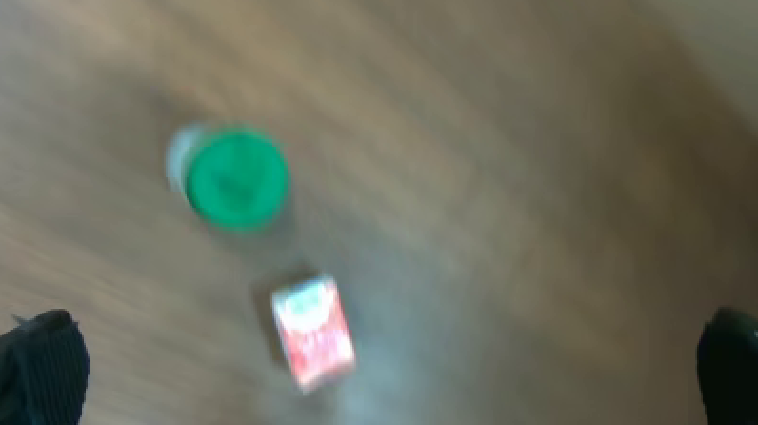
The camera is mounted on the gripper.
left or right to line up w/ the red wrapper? left
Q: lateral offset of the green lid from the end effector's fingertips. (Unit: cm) left by 10.5 cm
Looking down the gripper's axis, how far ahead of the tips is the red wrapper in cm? 30.6 cm
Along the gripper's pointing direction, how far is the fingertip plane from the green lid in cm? 27.7 cm
